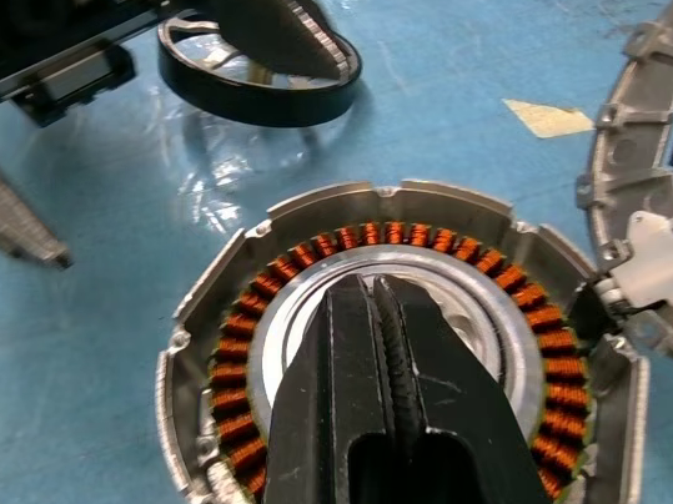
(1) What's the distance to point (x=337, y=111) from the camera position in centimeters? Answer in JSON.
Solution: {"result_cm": 19.9}
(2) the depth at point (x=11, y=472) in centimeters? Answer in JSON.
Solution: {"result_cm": 11.9}
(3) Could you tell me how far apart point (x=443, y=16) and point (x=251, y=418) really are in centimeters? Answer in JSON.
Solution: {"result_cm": 23.8}
